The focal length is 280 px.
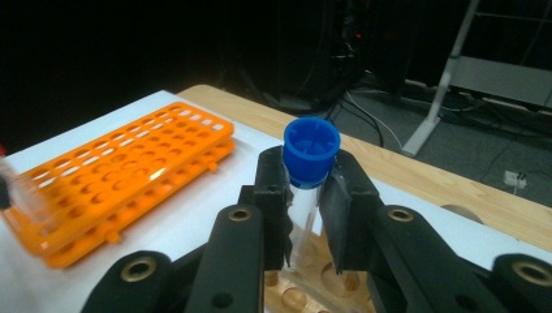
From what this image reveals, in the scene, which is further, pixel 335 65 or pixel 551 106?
pixel 335 65

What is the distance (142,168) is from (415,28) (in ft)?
4.827

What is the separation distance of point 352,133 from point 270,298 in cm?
143.2

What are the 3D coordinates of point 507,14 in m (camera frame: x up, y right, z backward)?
(0.675, 1.111, -1.349)

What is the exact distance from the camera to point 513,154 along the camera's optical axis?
1390mm

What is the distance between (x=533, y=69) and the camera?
1.218 metres

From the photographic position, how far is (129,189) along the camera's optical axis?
0.284m

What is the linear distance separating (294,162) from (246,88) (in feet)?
5.245

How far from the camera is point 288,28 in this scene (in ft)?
4.599

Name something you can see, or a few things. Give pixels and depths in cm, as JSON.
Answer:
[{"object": "blue-capped tube", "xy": [307, 189], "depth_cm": 8.2}]

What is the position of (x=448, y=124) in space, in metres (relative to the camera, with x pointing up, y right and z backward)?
(0.179, 0.985, -1.601)

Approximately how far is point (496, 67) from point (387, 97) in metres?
0.666

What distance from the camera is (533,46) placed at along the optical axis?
1365mm

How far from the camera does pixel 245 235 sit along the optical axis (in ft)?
0.205

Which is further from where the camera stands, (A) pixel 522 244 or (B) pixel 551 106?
(B) pixel 551 106

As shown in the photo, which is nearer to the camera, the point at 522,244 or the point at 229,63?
the point at 522,244

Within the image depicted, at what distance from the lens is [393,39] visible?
1.580 metres

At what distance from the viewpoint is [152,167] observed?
0.311 meters
